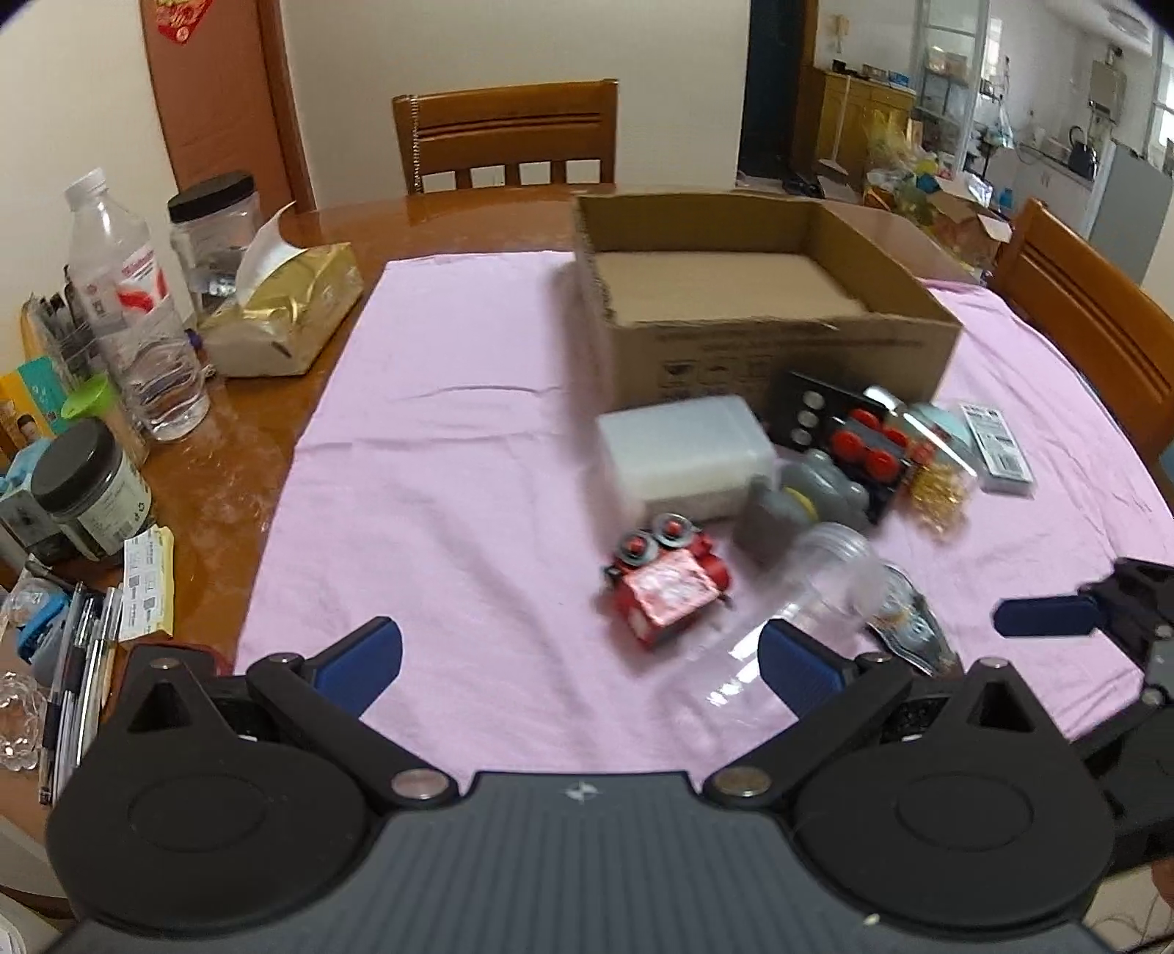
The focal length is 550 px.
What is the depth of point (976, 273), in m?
2.37
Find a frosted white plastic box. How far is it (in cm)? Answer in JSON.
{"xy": [687, 459], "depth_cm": 26.5}
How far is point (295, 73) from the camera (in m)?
1.44
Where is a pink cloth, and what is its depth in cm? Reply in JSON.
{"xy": [442, 498], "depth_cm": 30.0}
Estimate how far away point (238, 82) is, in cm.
120.4
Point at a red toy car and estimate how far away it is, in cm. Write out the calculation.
Pixel: (666, 571)
Edges: (616, 606), (712, 548)
Apparent size = √((712 - 616)² + (606 - 548)²) = 112 px
Physical size ≈ 5.2 cm
Distance from the camera = focal length · physical size / apparent size = 550 · 5.2 / 112 = 25.5 cm
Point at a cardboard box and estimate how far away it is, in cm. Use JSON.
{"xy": [711, 293], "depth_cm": 42.7}
